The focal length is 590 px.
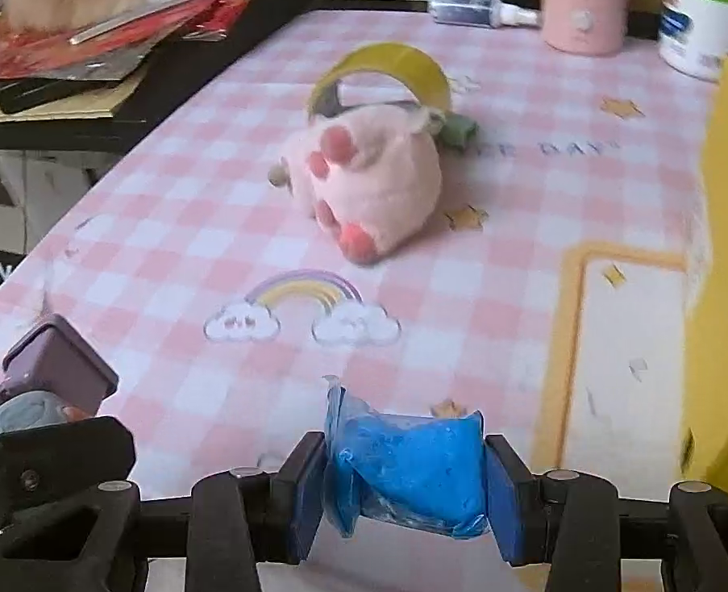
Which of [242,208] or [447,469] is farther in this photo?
[242,208]

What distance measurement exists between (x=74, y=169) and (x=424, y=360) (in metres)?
1.132

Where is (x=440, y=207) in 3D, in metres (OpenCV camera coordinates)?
(0.048, -0.056, 0.378)

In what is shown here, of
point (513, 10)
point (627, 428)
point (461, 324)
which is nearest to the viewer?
point (627, 428)

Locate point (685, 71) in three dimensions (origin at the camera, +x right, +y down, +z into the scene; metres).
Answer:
(0.305, -0.218, 0.491)

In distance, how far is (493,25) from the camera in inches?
23.03

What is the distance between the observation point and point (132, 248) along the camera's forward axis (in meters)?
0.386

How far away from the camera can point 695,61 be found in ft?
1.562

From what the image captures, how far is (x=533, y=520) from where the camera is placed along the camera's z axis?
93mm

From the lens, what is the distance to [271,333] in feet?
1.043

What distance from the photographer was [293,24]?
25.90 inches

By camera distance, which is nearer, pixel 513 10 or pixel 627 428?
pixel 627 428

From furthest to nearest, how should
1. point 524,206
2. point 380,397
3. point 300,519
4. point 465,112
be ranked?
1. point 465,112
2. point 524,206
3. point 380,397
4. point 300,519

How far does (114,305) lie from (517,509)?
0.311 m

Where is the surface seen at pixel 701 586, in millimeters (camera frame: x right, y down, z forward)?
(38, 33, 55)

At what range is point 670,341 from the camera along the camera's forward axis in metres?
0.282

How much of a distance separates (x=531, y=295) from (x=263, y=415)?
0.153m

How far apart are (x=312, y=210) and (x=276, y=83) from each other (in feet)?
0.771

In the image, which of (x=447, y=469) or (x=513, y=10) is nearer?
(x=447, y=469)

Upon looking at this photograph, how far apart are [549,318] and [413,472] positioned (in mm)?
198

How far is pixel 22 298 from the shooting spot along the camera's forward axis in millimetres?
366

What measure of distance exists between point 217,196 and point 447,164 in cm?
16.3

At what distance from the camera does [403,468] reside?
0.127 meters
